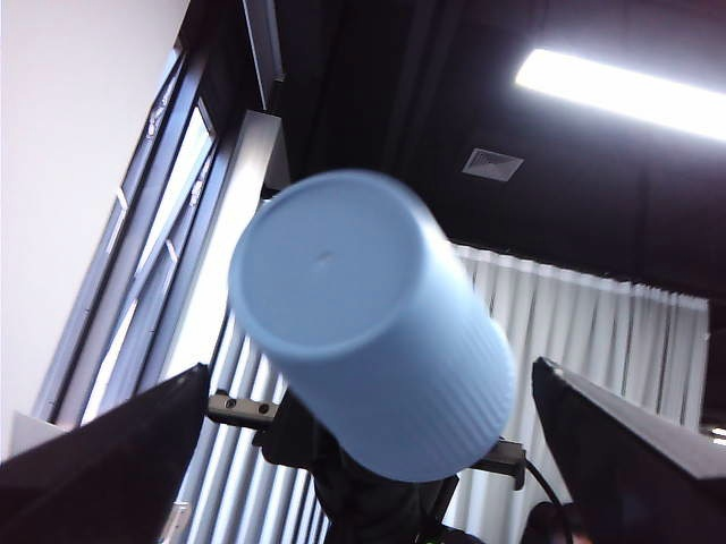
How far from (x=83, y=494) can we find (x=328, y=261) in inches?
2.69

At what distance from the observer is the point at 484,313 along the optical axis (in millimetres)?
144

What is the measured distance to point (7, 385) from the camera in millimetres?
1250

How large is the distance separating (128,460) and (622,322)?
3.97 meters

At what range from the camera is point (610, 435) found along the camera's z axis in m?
0.10

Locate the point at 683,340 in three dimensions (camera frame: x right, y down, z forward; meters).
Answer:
(2.177, 0.473, 3.613)

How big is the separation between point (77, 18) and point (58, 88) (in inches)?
6.35

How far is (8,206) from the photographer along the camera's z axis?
42.75 inches

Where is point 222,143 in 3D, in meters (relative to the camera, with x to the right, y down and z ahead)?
(-0.993, -0.868, 3.453)

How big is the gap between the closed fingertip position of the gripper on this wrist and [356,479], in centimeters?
19.6

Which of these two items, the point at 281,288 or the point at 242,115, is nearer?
the point at 281,288

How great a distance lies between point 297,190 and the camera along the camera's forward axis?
0.449 feet

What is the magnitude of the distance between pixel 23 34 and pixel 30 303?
619mm

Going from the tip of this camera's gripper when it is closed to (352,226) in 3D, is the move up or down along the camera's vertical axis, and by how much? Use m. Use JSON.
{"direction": "up", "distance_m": 0.039}

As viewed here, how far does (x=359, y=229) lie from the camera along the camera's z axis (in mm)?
126

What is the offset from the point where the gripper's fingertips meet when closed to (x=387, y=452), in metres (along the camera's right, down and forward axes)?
(0.005, 0.023, 0.010)

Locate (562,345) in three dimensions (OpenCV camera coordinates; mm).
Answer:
(1318, 501, 3572)

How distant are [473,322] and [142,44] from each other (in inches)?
64.13

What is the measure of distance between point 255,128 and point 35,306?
2.44 m

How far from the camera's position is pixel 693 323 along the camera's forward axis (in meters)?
3.64

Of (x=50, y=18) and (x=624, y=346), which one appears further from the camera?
(x=624, y=346)

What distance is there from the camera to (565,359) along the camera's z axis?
355.2 centimetres

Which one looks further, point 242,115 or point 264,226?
point 242,115

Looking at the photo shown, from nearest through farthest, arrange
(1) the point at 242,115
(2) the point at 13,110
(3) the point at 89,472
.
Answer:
1. (3) the point at 89,472
2. (2) the point at 13,110
3. (1) the point at 242,115

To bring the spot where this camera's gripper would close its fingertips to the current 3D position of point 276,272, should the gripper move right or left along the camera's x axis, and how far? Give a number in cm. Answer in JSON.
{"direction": "left", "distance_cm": 2.4}

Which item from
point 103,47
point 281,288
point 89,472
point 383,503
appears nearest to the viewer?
point 89,472

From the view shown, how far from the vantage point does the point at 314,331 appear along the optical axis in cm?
11.9
